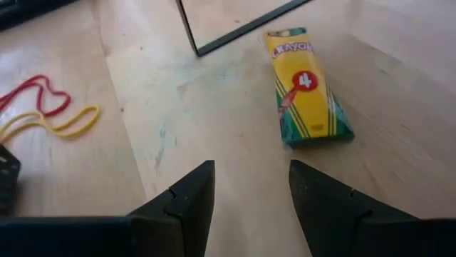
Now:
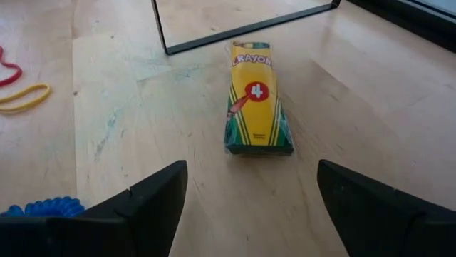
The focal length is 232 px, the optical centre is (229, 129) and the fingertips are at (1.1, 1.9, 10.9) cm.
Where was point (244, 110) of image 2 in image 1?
[295, 103]
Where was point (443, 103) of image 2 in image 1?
out of view
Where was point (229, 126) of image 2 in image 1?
[283, 121]
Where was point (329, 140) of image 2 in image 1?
[389, 120]
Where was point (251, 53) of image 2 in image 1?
[290, 42]
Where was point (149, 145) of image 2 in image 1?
[204, 151]
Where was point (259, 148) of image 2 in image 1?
[319, 140]
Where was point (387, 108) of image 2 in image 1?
[445, 74]
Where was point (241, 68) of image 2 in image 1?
[284, 60]
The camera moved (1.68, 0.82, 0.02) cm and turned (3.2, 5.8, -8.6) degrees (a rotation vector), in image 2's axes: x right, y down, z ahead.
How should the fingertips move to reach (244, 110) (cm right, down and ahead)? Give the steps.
In image 1: (295, 103)
Lens distortion: small
With the camera's turn undone = (295, 103) rotated by (-3.2, -5.8, 8.6) degrees = (272, 125)
Disparity in x = 272 - 244 = 28 px
Pixels from centre = 272 - 229 = 43 px
Depth = (focal length * move right - pixels from centre * move ahead) / disparity = (232 * 1.68 - 43 * 0.02) / 28 = (389.76 - 0.86) / 28 = 388.9 / 28 = 13.9 cm
Right of the camera = (x - centre x) * depth / focal length = (244 - 229) * 13.9 / 232 = 0.9 cm
Down from the camera = (y - centre y) * depth / focal length = (110 - 129) * 13.9 / 232 = -1.1 cm
From the fingertips = (right, down, depth) - fingertips = (0.9, -1.1, 13.9) - (1.1, 1.9, 10.9) = (-0.2, -3.0, 3.0) cm
Between the fingers? no
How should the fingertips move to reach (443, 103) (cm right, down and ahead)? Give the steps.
In image 1: out of view, so can't triangulate
Estimated depth: about 15.8 cm
Right of the camera: about 14.8 cm
Down from the camera: about -1.8 cm
From the fingertips = (right, down, depth) - fingertips = (14.8, -1.8, 15.8) - (1.1, 1.9, 10.9) = (13.7, -3.7, 4.9) cm
Between the fingers? no
